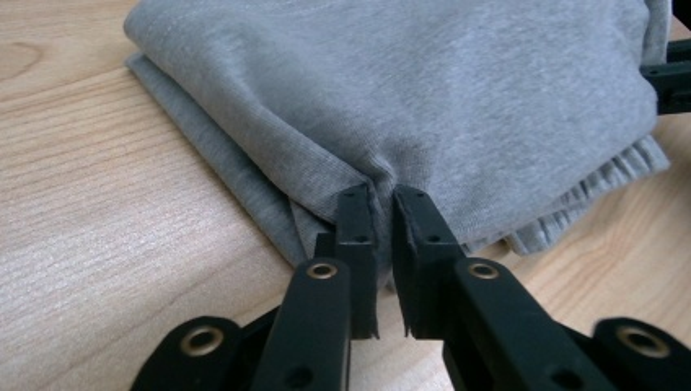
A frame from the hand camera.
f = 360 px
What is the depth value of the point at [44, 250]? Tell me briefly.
Looks like 0.094m.
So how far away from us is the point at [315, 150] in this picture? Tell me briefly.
It's 0.096m away.
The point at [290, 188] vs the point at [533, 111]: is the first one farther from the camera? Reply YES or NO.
NO
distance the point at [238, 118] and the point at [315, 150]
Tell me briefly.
Looks like 0.022m.
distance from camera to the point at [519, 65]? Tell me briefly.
The camera is 0.126m from the point at [519, 65].
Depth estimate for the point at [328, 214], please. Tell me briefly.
Maybe 0.095m.
